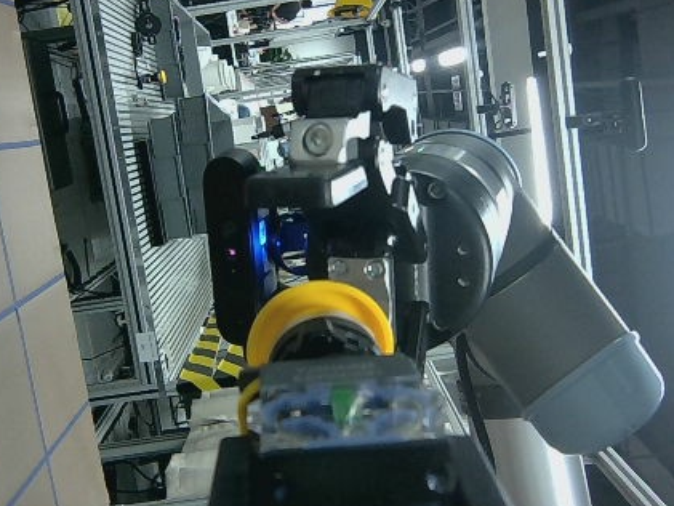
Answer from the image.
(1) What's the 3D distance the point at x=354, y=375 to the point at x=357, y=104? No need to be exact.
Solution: 83 millimetres.
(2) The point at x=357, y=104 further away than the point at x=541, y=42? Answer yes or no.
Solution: No.
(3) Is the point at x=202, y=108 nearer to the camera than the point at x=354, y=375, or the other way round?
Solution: The point at x=354, y=375.
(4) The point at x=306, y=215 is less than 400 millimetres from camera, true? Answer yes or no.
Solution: Yes.
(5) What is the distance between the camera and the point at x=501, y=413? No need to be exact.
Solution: 530 millimetres.
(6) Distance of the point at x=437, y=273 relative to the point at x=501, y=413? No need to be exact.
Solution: 277 millimetres.
